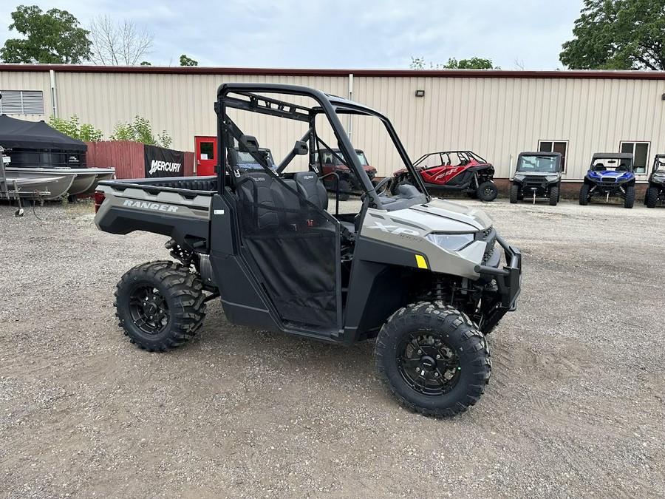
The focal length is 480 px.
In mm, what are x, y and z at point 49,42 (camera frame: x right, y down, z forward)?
(-23902, -17497, 40344)

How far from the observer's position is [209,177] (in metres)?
4.65

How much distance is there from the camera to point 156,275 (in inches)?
142

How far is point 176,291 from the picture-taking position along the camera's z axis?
355 cm

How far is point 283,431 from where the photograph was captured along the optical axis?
8.89 feet

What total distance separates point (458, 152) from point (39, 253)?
45.4ft

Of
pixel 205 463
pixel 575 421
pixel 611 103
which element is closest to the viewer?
pixel 205 463

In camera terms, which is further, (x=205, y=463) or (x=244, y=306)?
(x=244, y=306)

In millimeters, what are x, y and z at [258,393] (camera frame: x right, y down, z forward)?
(-486, 942, 3119)

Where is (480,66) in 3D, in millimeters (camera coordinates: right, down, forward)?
(13335, -16427, 42938)

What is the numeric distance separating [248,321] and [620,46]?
37.0 m

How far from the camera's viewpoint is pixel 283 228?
318 cm

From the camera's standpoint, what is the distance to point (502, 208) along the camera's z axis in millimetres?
14539

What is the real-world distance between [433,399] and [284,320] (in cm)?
114

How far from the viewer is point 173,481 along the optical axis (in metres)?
2.28

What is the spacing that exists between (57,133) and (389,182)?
12.1 meters

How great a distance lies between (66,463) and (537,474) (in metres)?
2.35

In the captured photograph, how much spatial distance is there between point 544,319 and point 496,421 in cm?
213

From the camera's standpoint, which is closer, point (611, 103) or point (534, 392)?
point (534, 392)

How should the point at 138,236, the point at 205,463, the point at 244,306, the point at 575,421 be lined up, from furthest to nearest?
the point at 138,236 > the point at 244,306 > the point at 575,421 > the point at 205,463

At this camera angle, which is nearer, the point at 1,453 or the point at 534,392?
the point at 1,453

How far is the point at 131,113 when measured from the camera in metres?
18.4

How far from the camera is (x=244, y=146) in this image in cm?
318
